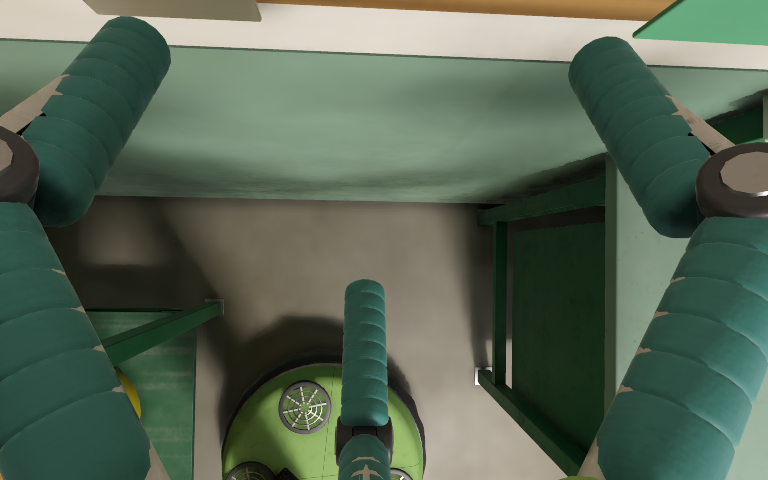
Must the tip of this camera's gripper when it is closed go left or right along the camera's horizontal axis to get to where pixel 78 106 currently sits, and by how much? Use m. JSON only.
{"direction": "left", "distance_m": 0.045}

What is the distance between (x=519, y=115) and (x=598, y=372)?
1.824 ft

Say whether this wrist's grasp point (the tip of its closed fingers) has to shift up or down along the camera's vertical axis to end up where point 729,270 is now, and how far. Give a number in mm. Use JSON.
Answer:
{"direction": "down", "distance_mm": 26}

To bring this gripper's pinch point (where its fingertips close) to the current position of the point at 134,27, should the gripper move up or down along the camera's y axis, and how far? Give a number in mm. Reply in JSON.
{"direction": "up", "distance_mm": 20}

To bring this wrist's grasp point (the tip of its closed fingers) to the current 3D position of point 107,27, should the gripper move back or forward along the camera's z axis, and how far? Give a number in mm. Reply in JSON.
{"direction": "back", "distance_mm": 33}

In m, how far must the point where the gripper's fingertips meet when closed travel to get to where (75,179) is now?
0.072

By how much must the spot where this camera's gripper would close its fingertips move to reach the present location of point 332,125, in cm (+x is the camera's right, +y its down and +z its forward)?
(-6.0, -12.1, 47.8)

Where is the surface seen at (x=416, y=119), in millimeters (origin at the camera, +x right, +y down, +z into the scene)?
(38, -142, 572)

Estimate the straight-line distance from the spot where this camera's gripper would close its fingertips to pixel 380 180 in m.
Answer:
0.957

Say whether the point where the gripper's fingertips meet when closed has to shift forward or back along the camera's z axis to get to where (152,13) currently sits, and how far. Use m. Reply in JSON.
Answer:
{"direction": "forward", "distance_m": 0.080}

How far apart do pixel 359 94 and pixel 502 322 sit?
103.2 centimetres

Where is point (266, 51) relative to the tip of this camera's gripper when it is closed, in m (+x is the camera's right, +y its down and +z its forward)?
(-0.088, -0.126, 0.253)

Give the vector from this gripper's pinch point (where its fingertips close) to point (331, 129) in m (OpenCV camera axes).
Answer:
(-0.064, -0.120, 0.498)

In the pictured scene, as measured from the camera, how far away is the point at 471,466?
60.68 inches

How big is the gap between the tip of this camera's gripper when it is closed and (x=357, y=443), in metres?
0.077

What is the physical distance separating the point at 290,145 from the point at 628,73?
0.669 m

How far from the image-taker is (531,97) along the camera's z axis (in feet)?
1.591

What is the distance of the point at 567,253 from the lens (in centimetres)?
101.5

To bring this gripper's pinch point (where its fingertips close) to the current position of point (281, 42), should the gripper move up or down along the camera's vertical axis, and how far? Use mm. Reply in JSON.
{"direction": "up", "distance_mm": 128}

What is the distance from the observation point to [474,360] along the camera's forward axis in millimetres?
1549
